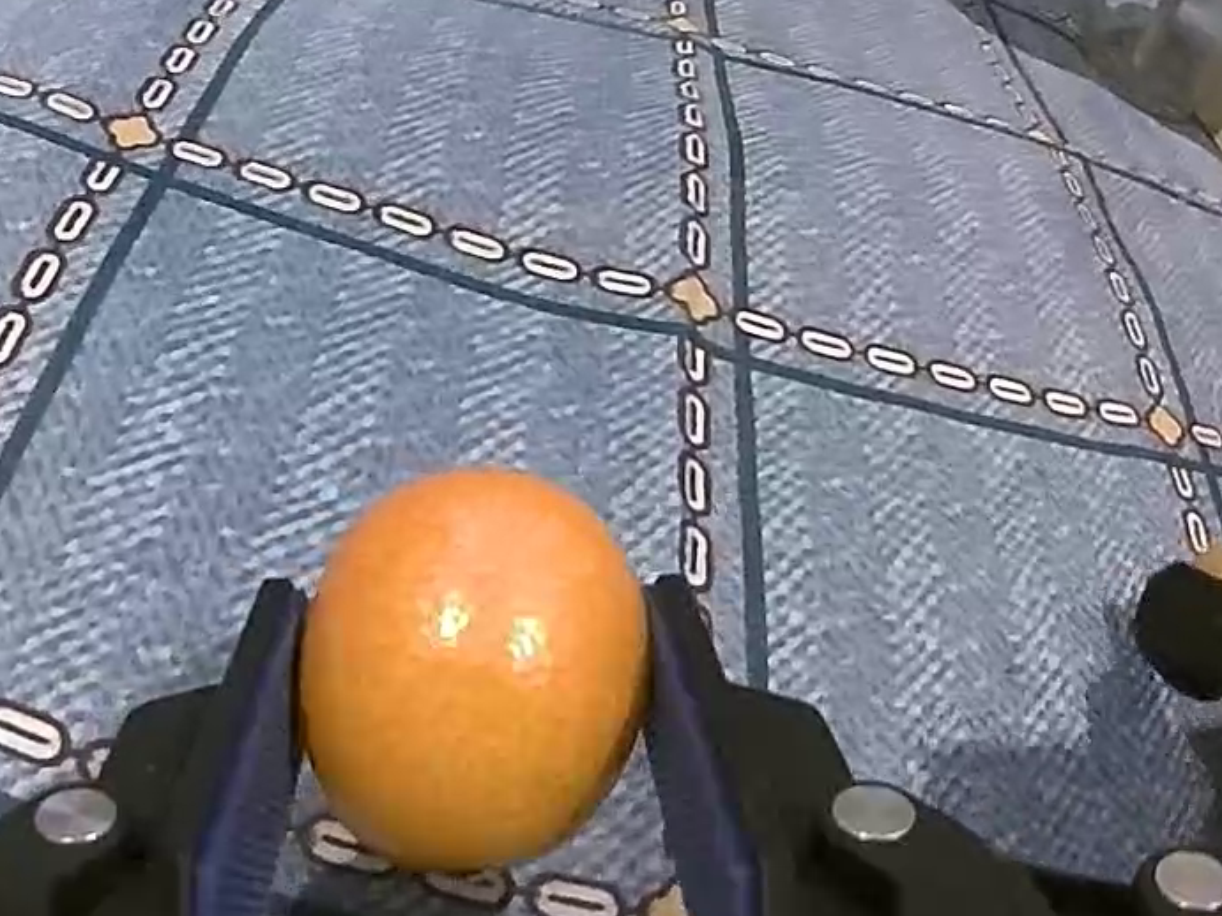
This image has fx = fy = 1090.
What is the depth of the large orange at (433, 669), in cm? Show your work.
Physical size ≈ 3.4 cm
Edges: (299, 669), (644, 669)
Size in the image = 644 - 299 = 345 px
Depth = focal length × physical size / size in the image = 1090 × 3.4 / 345 = 10.7 cm
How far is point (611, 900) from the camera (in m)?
0.134
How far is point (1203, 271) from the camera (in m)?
0.285
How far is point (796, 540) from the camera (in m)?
0.189
